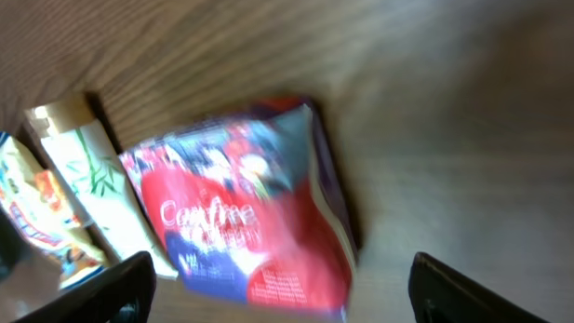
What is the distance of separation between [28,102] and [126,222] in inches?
7.69

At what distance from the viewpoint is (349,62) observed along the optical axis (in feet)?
0.518

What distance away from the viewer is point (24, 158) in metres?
0.355

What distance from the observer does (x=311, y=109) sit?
166mm

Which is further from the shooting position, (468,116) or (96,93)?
(96,93)

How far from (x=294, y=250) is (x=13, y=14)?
0.348m

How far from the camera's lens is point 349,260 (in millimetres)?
174

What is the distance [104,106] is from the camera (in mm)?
272

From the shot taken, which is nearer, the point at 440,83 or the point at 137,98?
the point at 440,83

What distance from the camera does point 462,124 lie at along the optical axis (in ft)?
0.479

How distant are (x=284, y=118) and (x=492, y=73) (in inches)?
3.71

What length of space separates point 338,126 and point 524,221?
10.4 cm

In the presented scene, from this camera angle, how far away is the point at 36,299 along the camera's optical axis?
688mm

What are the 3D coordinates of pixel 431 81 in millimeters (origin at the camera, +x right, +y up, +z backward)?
(69, 38, -144)

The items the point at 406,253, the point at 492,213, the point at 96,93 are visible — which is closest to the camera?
the point at 492,213

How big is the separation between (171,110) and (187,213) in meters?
0.094

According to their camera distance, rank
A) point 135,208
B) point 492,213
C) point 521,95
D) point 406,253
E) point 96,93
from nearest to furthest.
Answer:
point 521,95 → point 492,213 → point 406,253 → point 96,93 → point 135,208

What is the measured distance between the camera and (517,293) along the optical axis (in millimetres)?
168

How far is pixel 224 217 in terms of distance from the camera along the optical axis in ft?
0.543

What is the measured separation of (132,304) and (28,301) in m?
0.931

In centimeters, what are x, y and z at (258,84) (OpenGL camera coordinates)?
(-1.8, 4.8, -18.8)

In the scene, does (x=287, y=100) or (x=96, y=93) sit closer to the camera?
(x=287, y=100)

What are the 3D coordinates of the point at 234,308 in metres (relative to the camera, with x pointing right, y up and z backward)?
(-0.054, -0.151, -0.310)
